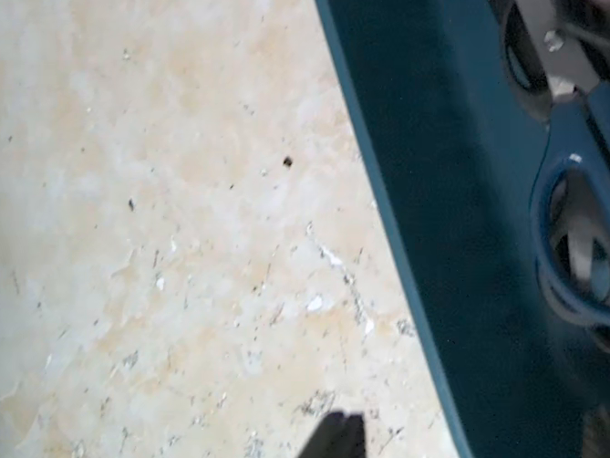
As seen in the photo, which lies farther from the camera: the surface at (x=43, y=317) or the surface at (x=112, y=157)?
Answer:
surface at (x=43, y=317)
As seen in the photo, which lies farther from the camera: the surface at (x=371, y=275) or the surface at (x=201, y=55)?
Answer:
surface at (x=201, y=55)
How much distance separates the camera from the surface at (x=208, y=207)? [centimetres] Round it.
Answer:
35
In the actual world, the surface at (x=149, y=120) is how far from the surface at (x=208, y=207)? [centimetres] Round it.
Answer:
6
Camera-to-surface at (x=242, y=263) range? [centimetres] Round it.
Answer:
34
